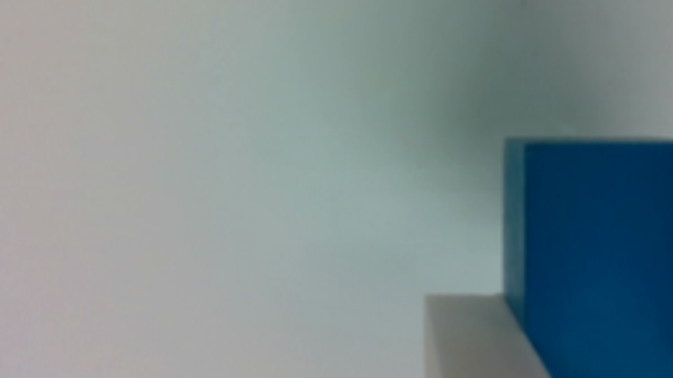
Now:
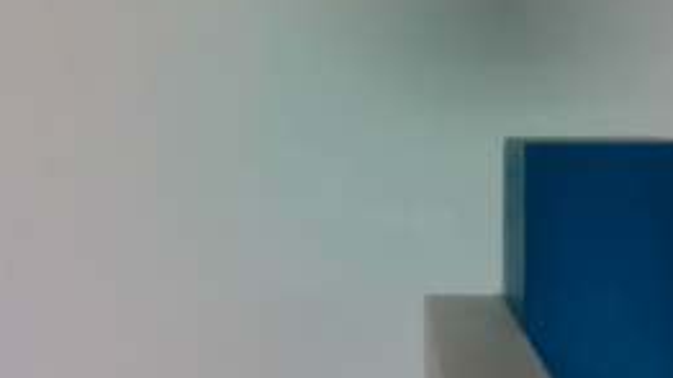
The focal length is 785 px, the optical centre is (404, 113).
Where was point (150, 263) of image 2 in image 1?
[84, 284]
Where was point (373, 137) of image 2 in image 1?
[346, 137]
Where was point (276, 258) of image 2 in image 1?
[231, 278]
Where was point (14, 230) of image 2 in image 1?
out of view
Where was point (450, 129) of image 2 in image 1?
[436, 129]
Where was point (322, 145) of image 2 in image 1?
[286, 146]
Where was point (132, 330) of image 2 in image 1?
[63, 362]
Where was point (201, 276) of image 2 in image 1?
[144, 299]
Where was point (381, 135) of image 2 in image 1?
[355, 135]
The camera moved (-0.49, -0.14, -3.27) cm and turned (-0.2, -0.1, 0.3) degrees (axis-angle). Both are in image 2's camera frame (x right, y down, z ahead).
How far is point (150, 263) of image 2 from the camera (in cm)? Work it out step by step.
Same point in image 1: (84, 284)
Lens distortion: small
Corrected for the turn = (84, 284) rotated by (0.2, 0.1, -0.3) degrees = (87, 283)
Shift in x = 87 − 150 = -63 px
Pixels from centre = 87 − 404 = -317 px
Depth = (focal length × move right − pixels from centre × move ahead) / shift = (785 × (-0.49) − (-317) × (-3.27)) / (-63) = (-384.65 − 1036.59) / (-63) = -1421.24 / (-63) = 22.6 cm
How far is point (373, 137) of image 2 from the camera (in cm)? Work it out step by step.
Same point in image 1: (346, 137)
Lens distortion: small
Corrected for the turn = (346, 137) rotated by (0.2, 0.1, -0.3) degrees = (348, 135)
Shift in x = 348 − 373 = -25 px
Pixels from centre = 348 − 404 = -56 px
Depth = (focal length × move right − pixels from centre × move ahead) / shift = (785 × (-0.49) − (-56) × (-3.27)) / (-25) = (-384.65 − 183.12) / (-25) = -567.77 / (-25) = 22.7 cm
